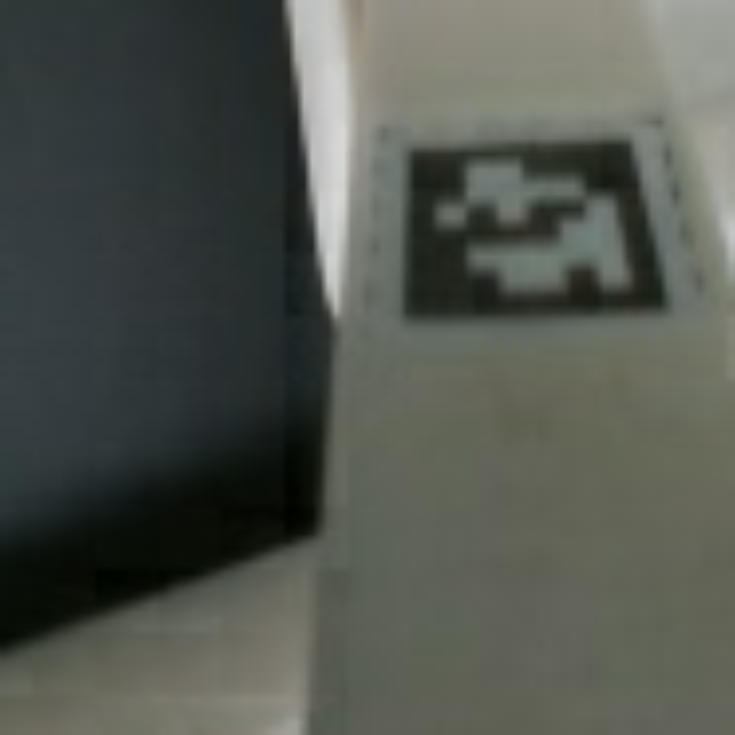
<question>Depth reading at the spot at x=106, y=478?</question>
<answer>The depth is 21.6 cm.</answer>
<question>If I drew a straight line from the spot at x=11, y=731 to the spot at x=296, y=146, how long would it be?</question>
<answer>That's roughly 7.0 cm.</answer>
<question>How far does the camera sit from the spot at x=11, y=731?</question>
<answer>Maybe 21.1 cm.</answer>
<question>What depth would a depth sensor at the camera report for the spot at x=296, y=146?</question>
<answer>About 20.1 cm from the camera.</answer>
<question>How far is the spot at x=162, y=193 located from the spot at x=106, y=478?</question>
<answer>~3.1 cm</answer>
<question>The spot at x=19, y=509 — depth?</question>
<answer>About 21.8 cm from the camera.</answer>
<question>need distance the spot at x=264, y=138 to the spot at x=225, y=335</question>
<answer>Approximately 2.1 cm.</answer>
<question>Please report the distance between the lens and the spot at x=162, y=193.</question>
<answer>I'd say 20.3 cm.</answer>
